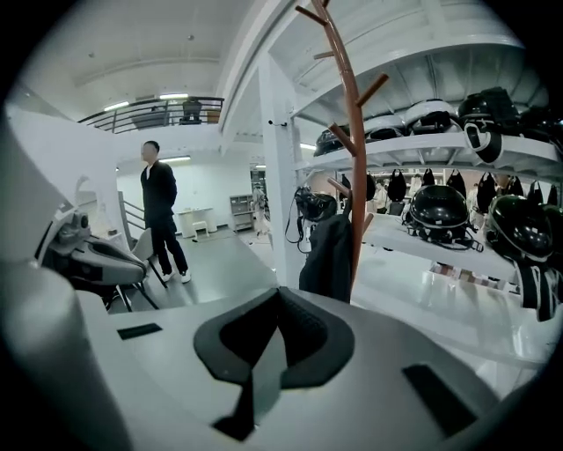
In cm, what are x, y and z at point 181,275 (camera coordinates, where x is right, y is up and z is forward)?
(-138.3, -69.8, 151.9)

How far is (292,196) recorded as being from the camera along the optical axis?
1.057 m

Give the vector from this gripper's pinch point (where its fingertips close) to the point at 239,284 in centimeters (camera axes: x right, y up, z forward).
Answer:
(-49.8, -65.8, 137.1)

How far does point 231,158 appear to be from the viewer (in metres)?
4.096

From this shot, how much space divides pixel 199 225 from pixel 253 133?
313.3 centimetres

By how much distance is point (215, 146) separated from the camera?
342.7 centimetres

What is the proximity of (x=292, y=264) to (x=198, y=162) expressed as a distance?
169.63 inches

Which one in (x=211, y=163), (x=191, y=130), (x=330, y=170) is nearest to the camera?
(x=330, y=170)

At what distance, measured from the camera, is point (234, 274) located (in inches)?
67.01

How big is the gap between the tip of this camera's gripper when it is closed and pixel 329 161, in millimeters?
782

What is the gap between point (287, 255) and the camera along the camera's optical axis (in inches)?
45.37

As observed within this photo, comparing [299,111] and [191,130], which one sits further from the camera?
[191,130]

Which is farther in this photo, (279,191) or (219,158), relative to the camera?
(219,158)

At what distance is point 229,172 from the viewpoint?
416.3 centimetres

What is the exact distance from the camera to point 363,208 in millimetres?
289

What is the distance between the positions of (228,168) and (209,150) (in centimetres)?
85.7

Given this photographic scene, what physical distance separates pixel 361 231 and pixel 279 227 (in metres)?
0.857

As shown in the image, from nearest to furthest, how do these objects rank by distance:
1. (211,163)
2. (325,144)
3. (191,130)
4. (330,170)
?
(325,144), (330,170), (191,130), (211,163)

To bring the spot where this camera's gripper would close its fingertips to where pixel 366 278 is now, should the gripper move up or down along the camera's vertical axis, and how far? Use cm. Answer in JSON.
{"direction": "down", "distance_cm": 34.7}

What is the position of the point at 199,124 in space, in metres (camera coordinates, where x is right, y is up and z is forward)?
(-2.148, 2.601, 2.648)

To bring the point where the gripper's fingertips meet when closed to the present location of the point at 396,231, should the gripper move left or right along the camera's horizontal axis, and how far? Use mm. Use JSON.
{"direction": "right", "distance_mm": 596}

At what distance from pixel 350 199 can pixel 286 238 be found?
83.2 cm

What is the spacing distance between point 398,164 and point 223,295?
2013 millimetres

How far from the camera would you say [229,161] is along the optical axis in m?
4.078

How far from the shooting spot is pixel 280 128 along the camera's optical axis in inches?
35.89

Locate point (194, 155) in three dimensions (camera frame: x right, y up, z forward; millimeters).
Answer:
(-2726, 2167, 3461)

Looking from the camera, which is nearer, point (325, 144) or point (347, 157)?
point (347, 157)
